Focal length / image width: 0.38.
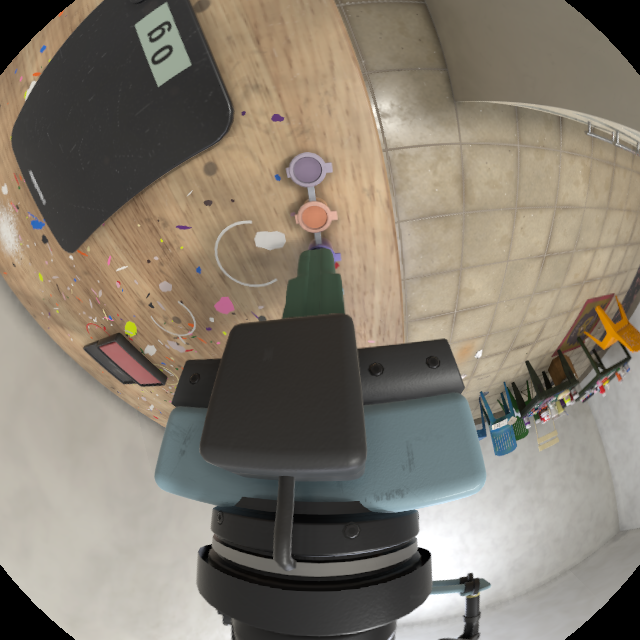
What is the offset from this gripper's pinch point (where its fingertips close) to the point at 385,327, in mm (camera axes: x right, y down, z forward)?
(66, 41, 80)

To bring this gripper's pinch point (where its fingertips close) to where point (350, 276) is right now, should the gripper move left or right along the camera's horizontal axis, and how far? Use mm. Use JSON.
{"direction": "right", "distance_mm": 25}

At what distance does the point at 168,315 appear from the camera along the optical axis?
225 millimetres

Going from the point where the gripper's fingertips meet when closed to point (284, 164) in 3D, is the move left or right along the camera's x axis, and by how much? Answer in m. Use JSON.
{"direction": "left", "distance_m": 0.021}

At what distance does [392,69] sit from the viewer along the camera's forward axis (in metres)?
0.46

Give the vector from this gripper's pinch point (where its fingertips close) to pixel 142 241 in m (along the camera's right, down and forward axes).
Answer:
(-0.151, -0.033, 0.007)

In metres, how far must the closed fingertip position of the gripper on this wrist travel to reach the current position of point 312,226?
0.03

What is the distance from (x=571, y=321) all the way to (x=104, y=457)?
2.84 m

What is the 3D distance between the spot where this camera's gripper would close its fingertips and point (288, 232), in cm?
3.7

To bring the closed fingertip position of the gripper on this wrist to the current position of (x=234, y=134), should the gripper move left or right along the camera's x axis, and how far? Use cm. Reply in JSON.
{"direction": "left", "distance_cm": 5.2}

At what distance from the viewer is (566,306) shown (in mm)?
1168

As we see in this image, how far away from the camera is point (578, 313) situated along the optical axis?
1.21 m

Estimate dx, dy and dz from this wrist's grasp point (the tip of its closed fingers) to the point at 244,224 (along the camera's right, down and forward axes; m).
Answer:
(-0.053, -0.035, 0.005)

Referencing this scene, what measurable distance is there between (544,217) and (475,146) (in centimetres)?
56.9

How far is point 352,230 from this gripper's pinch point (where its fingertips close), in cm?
3.9

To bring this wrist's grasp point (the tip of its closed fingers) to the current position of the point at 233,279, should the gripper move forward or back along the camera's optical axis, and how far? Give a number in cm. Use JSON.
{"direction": "forward", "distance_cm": 3.9}

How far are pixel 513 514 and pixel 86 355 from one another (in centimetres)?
377.6

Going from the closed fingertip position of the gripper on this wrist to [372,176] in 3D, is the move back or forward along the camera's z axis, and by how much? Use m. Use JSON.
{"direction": "back", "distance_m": 0.020}

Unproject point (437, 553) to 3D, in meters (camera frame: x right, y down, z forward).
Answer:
(1.344, 2.670, 1.609)

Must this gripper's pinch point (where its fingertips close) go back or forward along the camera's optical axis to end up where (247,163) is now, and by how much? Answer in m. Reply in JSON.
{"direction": "back", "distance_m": 0.027}
